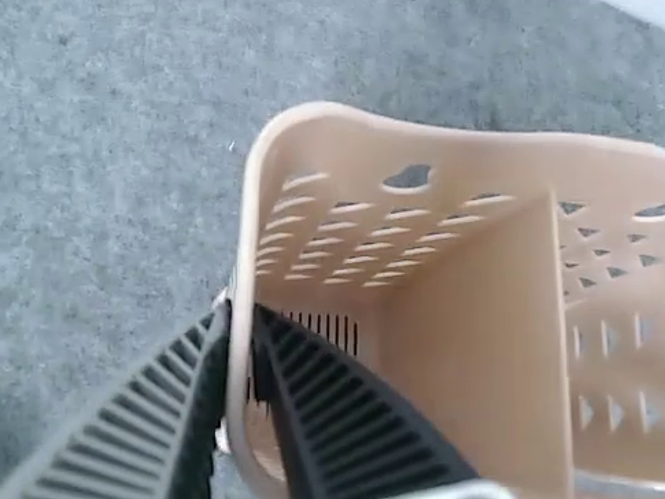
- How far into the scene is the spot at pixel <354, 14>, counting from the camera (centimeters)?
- Maybe 34.3 cm.
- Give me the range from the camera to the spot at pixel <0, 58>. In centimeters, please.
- 28.4 cm or so.
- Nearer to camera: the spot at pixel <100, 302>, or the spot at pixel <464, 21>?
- The closer one is the spot at pixel <100, 302>.
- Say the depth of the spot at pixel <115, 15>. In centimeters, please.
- Close to 29.7 cm.
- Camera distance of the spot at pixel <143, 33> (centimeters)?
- It's roughly 30.0 cm from the lens.
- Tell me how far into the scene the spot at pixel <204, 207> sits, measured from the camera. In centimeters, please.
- The spot at pixel <204, 207> sits about 29.8 cm away.
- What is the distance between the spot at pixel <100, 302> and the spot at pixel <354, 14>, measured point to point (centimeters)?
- About 20.4 cm.
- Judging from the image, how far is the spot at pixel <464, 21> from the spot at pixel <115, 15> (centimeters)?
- Approximately 19.1 cm.
